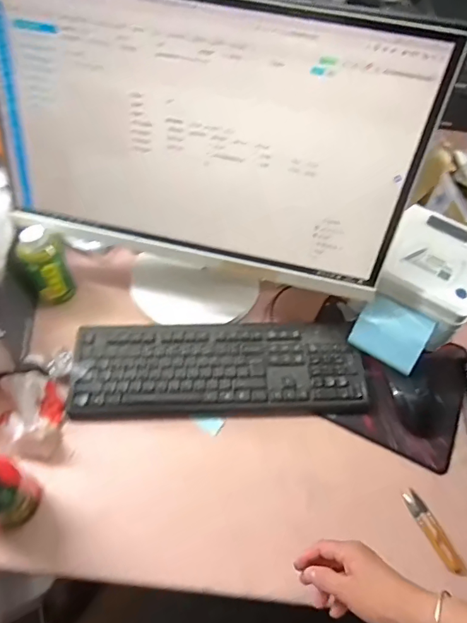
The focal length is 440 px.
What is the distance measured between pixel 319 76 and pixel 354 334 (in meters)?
0.36

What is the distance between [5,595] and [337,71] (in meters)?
0.94

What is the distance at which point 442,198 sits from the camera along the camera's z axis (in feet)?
2.53

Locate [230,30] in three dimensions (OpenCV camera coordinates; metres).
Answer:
(-0.004, -0.311, 0.492)

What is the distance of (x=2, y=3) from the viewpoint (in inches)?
20.86

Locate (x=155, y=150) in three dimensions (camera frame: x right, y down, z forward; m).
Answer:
(-0.105, -0.217, 0.596)

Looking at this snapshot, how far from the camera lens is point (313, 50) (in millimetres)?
486

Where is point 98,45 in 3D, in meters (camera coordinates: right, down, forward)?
(-0.162, -0.320, 0.533)

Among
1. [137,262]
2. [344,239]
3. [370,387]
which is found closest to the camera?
[344,239]

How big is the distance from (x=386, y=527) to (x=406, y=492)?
0.06m

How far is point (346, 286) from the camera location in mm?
651

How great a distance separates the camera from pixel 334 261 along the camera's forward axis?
2.090 ft

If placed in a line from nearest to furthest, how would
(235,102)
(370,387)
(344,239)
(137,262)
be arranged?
(235,102)
(344,239)
(370,387)
(137,262)

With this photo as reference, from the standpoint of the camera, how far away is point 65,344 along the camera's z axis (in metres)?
0.70

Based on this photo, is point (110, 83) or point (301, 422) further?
point (301, 422)

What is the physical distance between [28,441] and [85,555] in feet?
0.54

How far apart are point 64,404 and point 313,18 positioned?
1.927ft

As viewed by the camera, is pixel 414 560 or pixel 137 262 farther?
pixel 137 262

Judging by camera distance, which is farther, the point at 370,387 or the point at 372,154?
the point at 370,387

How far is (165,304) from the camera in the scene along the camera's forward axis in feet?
2.46

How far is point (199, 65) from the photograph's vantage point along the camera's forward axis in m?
0.52

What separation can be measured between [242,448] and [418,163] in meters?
0.44

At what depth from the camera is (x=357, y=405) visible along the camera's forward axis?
0.65 metres
